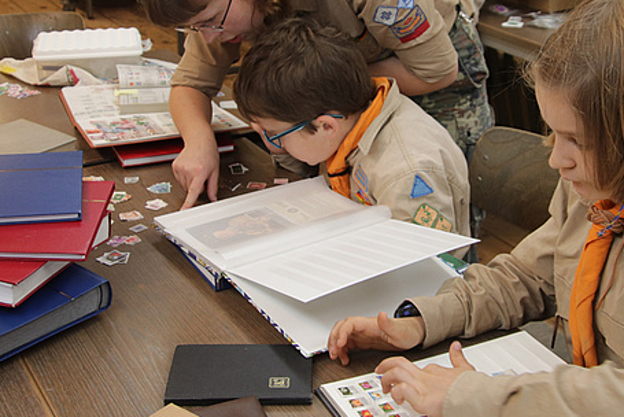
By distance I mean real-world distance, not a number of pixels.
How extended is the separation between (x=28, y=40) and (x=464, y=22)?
1.56 metres

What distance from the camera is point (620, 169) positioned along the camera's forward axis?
93 cm

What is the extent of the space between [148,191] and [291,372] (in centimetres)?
73

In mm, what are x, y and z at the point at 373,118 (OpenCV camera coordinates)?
(122, -178, 1557)

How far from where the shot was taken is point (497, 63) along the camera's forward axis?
3.92 meters

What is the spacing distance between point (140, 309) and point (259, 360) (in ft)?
0.83

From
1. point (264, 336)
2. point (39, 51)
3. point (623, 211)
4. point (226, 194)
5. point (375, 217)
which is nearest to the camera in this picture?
point (623, 211)

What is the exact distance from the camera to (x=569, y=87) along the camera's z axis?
36.8 inches

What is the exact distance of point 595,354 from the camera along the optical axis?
3.60 feet

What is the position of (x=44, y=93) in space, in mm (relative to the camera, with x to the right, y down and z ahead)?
(-739, -317, 2191)

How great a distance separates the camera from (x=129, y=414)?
3.37 feet

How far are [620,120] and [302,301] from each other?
1.57 ft

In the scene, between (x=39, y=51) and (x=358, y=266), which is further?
(x=39, y=51)

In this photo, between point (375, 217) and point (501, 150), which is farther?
point (501, 150)

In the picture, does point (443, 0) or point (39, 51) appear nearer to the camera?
point (443, 0)

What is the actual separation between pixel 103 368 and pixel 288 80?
66 centimetres

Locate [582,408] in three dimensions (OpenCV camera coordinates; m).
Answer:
(0.29, 0.22, 0.86)

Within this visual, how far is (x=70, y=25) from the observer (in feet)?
8.94

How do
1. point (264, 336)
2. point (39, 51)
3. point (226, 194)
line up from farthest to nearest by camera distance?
point (39, 51)
point (226, 194)
point (264, 336)

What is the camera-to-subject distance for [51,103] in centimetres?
213

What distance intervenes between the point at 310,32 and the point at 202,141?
0.34 meters

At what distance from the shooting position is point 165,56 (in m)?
2.55

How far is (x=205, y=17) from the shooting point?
61.6 inches
